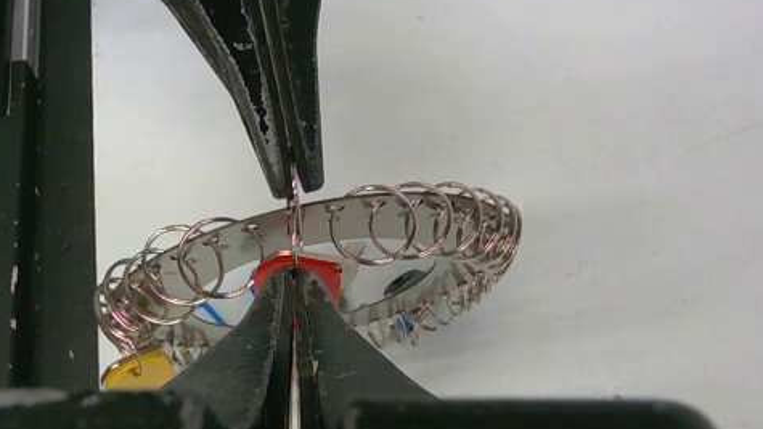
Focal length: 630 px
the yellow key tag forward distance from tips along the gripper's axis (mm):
7
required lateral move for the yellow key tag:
left
